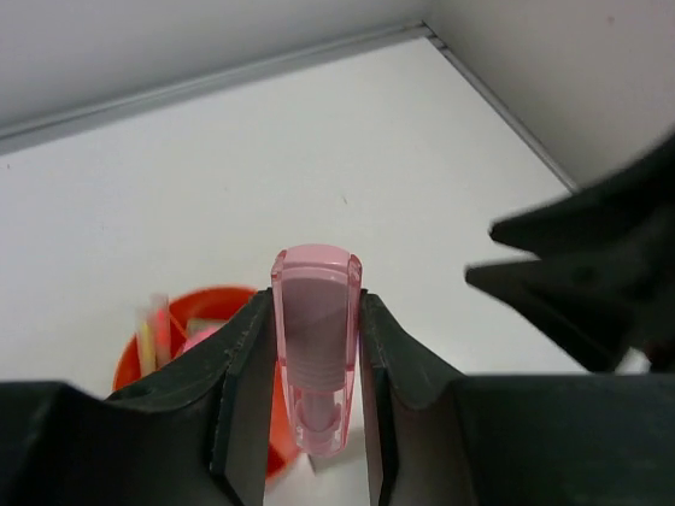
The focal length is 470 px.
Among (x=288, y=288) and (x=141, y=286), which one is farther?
(x=141, y=286)

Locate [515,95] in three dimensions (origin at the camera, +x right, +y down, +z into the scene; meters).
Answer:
(0.272, -0.241, 0.714)

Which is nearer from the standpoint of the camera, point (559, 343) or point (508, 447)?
point (508, 447)

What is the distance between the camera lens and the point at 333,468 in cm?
39.9

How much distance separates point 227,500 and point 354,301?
0.068m

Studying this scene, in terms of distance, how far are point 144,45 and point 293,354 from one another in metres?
0.567

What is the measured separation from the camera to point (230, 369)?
0.088m

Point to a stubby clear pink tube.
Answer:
(315,354)

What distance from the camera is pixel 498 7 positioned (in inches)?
26.58

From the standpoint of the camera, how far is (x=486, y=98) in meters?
0.695

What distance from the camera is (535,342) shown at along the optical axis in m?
0.482

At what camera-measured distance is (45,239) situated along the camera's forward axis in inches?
18.60

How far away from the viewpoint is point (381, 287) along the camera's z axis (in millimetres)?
492

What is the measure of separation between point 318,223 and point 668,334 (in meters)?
0.382

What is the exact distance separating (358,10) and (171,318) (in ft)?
1.892

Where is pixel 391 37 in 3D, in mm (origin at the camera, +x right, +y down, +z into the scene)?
(85, -342, 741)

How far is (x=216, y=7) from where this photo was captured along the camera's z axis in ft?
1.941

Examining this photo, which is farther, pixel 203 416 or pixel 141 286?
pixel 141 286
